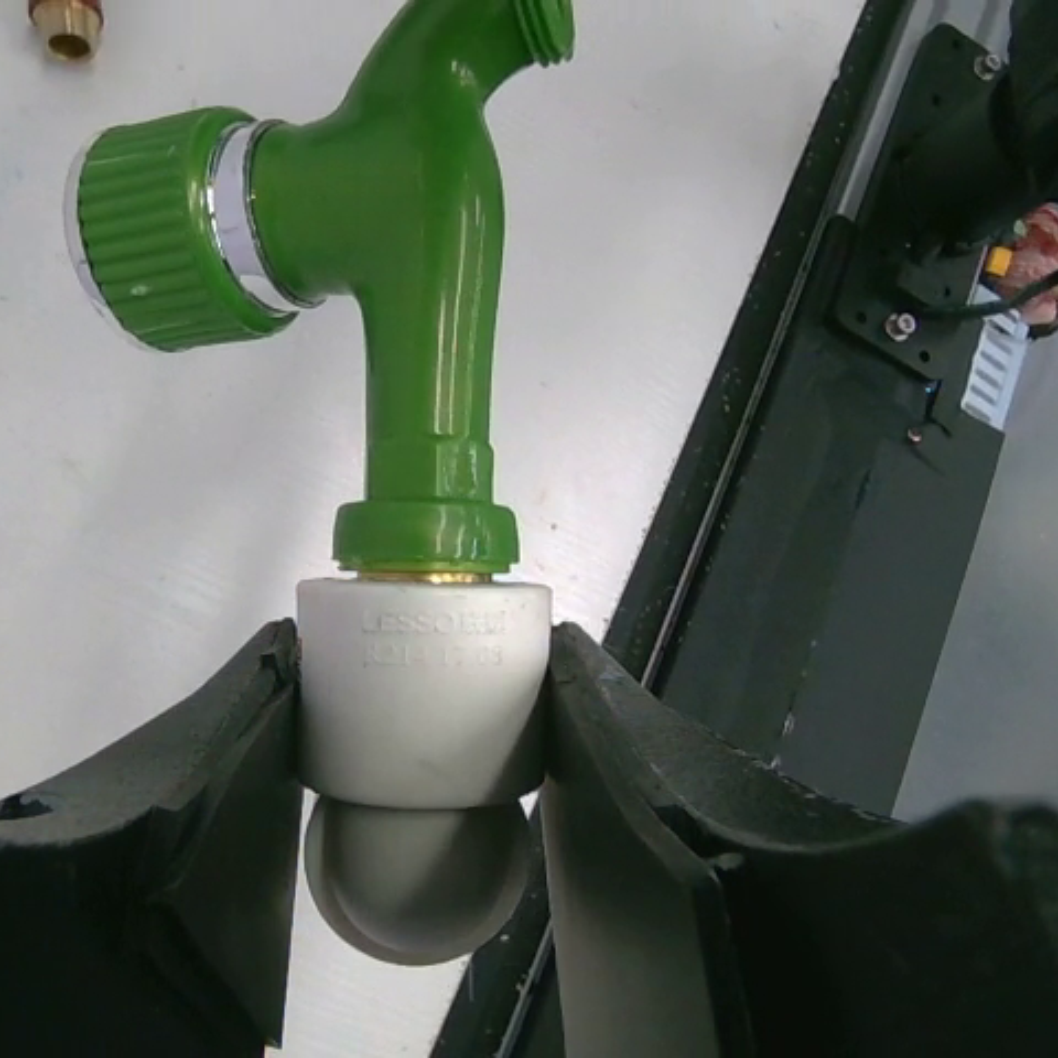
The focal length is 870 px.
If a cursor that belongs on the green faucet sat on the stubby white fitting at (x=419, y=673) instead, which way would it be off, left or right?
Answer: right
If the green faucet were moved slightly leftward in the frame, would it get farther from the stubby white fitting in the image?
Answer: yes
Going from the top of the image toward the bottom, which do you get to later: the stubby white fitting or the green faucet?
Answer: the stubby white fitting
